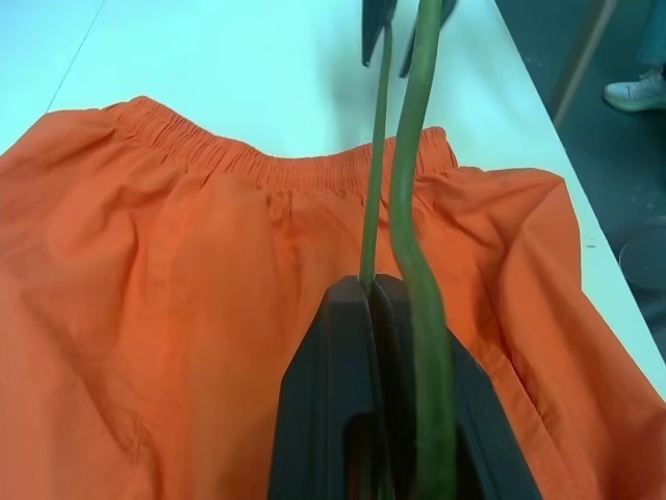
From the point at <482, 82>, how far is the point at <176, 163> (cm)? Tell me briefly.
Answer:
The distance from the point at <482, 82> to the point at <176, 163> is 21.4 cm.
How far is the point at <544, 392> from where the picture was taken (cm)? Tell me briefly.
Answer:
Looking through the camera, the point at <544, 392> is about 15.0 cm away.
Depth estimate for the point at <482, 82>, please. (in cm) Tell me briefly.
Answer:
Relative to the camera, the point at <482, 82> sits at a depth of 28.7 cm.
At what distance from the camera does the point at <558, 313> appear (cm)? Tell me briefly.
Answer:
The point at <558, 313> has a depth from the camera of 16.1 cm.
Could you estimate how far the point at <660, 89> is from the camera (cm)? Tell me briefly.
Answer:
The camera is separated from the point at <660, 89> by 115.8 cm.
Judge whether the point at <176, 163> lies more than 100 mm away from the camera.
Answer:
Yes.
